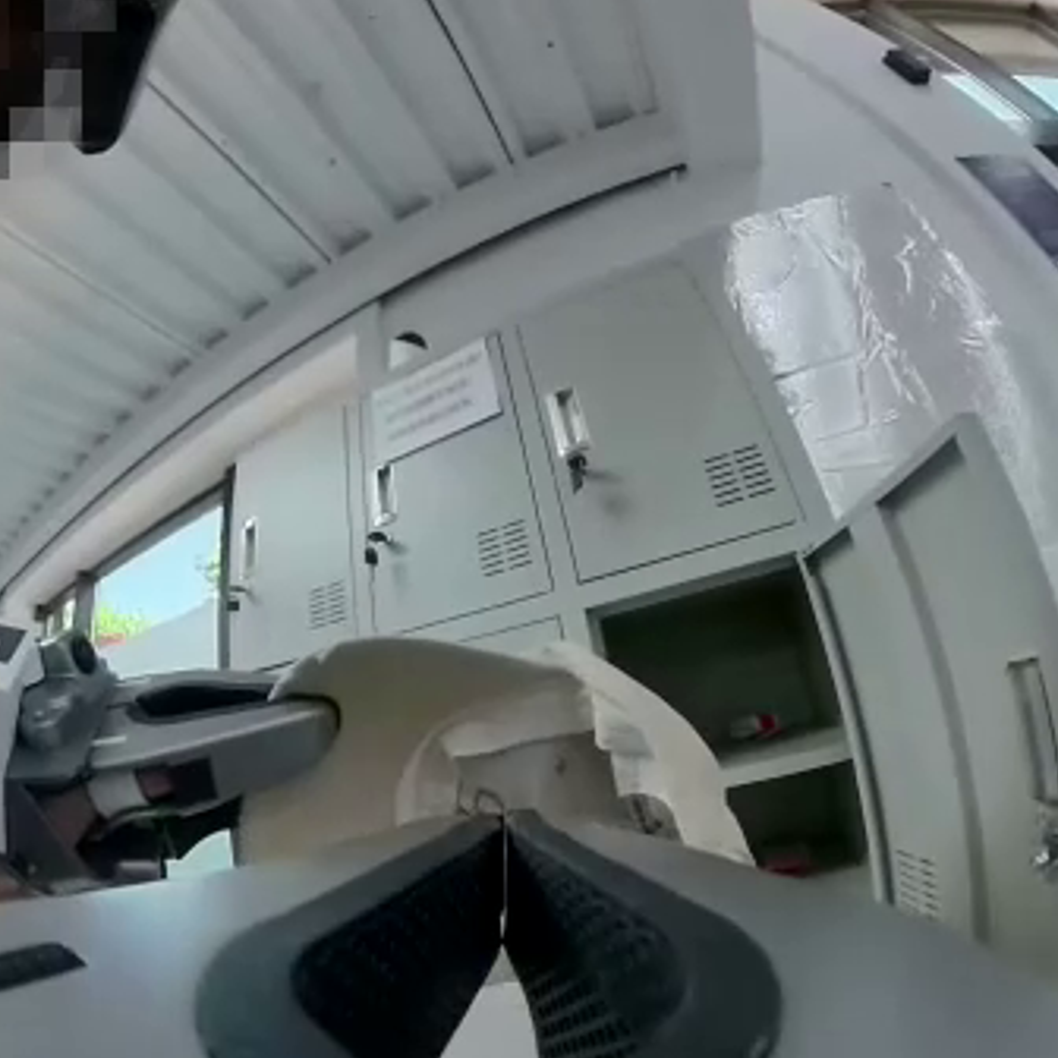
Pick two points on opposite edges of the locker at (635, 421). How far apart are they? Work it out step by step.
Real span ≈ 26.3 cm
Edge pixels: (544, 448), (747, 390)
Span in pixels = √((747 - 544)² + (448 - 390)²) = 211 px
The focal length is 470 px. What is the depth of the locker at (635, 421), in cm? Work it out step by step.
Depth = focal length × real span / span in pixels = 470 × 26.3 / 211 = 58.6 cm
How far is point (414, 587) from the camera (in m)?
0.64
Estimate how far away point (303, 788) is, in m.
0.19
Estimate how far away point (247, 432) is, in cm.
184.9
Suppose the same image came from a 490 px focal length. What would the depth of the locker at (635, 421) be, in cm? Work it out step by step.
Depth = focal length × real span / span in pixels = 490 × 26.3 / 211 = 61.1 cm
